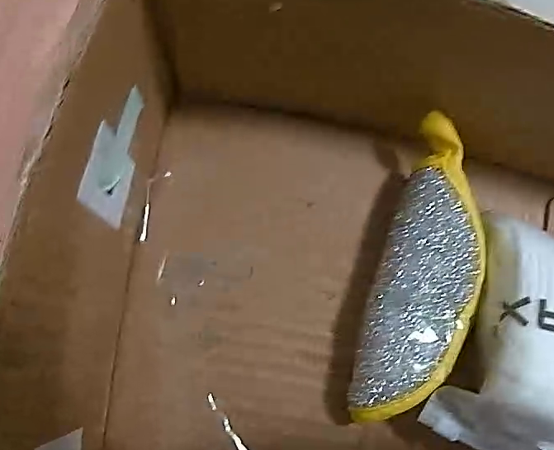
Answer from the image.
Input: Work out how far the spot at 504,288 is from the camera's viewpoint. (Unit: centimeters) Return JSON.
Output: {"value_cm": 20}
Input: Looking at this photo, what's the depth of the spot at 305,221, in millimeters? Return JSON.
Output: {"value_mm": 243}
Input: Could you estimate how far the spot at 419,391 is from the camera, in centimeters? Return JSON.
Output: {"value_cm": 20}
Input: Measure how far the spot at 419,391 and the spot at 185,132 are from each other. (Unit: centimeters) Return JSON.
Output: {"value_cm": 17}
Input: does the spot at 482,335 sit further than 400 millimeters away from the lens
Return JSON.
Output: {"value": false}
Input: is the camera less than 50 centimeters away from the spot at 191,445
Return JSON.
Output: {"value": true}
